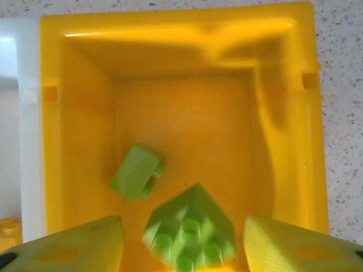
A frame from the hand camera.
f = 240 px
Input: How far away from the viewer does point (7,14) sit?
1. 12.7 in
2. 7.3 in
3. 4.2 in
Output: 2. 7.3 in
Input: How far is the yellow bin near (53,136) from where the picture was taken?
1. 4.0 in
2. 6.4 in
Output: 1. 4.0 in
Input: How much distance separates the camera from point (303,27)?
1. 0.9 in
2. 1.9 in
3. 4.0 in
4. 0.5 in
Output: 3. 4.0 in
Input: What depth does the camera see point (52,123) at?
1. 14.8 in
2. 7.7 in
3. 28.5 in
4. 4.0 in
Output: 4. 4.0 in
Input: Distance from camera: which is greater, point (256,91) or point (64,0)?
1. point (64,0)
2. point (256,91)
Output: 1. point (64,0)
